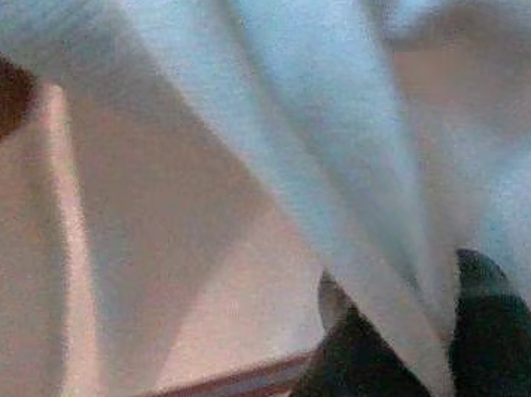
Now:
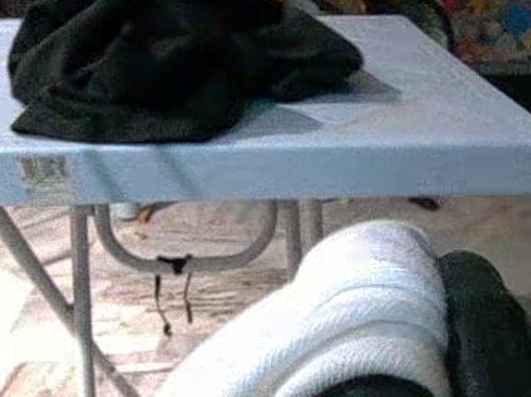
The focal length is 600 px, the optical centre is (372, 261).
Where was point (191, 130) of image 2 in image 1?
out of view
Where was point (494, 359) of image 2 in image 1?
on the gripper
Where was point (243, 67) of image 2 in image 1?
out of view
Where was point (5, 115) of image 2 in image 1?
out of view
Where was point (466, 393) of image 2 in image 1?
on the gripper
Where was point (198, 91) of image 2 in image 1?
out of view
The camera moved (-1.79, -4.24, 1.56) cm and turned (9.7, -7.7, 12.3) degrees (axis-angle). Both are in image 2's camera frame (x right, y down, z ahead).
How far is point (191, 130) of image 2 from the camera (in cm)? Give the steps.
Match in image 1: out of view, so can't triangulate
Depth ~ 40.1 cm
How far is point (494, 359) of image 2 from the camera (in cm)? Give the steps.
Match in image 1: it moves with the camera, so can't triangulate
Depth ~ 6.5 cm
